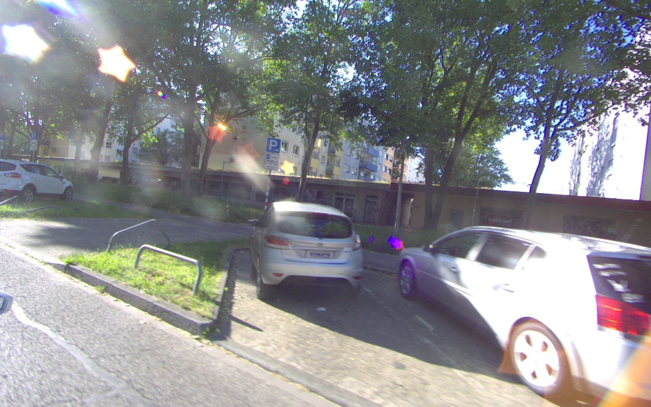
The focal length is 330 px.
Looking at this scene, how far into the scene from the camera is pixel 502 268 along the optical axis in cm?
382

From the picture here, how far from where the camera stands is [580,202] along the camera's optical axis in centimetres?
2199

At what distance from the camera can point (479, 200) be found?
26.8 m

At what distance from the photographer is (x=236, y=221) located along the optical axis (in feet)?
49.5

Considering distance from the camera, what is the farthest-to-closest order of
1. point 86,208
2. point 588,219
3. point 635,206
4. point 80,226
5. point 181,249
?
point 588,219 → point 635,206 → point 86,208 → point 80,226 → point 181,249

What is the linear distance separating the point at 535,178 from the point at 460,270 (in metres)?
14.3

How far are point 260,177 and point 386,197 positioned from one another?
13383 mm

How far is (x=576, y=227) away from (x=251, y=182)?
3072 cm

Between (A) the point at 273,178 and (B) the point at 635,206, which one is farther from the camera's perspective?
(A) the point at 273,178

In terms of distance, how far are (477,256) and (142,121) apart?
148 feet

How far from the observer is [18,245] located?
22.9 ft

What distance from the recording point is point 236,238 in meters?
9.65

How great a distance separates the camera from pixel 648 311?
8.42ft

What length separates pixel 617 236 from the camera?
22.6 m

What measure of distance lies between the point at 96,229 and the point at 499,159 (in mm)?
65165

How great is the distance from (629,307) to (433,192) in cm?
2477

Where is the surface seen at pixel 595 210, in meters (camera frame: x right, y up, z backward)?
(18.64, 0.12, -23.18)

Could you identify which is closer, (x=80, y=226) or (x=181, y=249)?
(x=181, y=249)

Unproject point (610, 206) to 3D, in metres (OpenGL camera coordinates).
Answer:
(17.98, 0.40, -21.23)

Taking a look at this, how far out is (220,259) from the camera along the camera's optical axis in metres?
7.10

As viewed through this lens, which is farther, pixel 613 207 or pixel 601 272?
pixel 613 207

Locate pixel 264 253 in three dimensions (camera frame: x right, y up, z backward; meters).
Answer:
(-0.91, -0.57, -4.84)

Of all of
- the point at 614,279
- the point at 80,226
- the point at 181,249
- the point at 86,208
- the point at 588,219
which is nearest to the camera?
the point at 614,279
